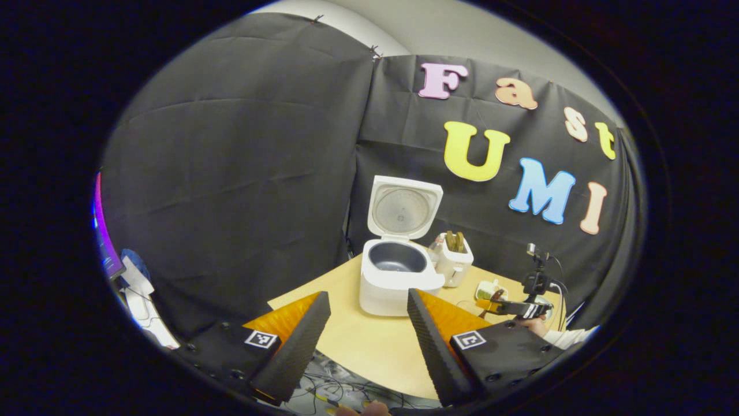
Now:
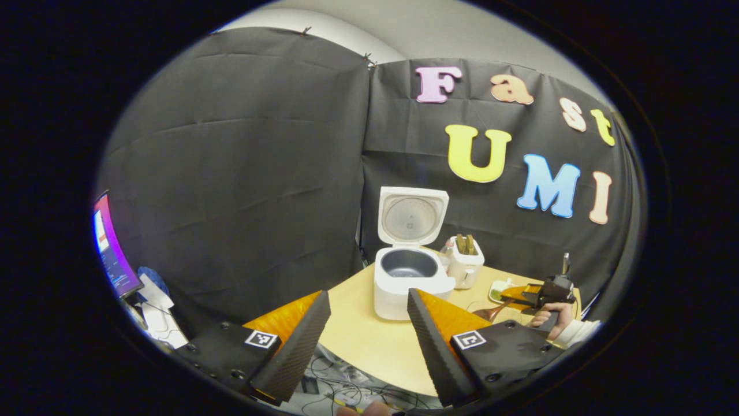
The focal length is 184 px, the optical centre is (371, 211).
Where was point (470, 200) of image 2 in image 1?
[462, 198]
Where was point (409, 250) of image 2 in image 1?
[397, 243]
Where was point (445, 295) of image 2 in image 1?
[435, 293]
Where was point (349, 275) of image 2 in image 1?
[333, 266]
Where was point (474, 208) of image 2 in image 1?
[466, 207]
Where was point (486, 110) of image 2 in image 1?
[488, 110]
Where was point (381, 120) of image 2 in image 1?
[380, 111]
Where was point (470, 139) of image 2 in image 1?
[468, 137]
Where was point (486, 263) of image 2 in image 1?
[474, 263]
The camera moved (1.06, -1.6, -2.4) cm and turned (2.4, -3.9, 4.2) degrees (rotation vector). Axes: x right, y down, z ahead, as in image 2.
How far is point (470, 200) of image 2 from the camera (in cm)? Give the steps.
Same point in image 1: (462, 198)
Lens distortion: too large to triangulate
Depth ~ 91.6 cm
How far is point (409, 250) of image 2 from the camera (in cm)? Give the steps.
Same point in image 1: (397, 243)
Lens distortion: small
Corrected for the turn = (397, 243) rotated by (-2.4, 3.9, -4.2) degrees = (413, 249)
Disparity in x = 413 - 409 = 4 px, too small to triangulate
Depth ~ 75.2 cm
